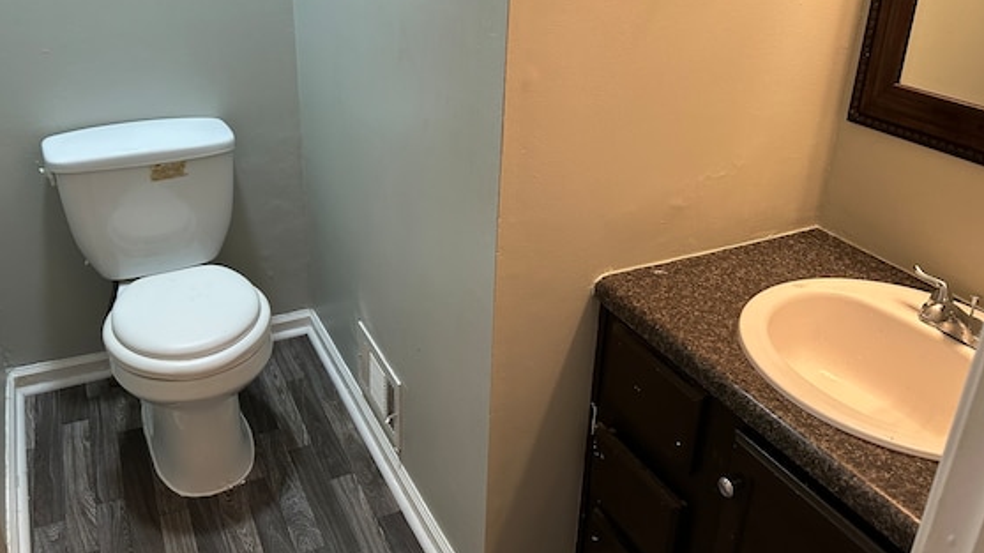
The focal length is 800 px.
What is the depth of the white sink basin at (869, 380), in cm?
132.4
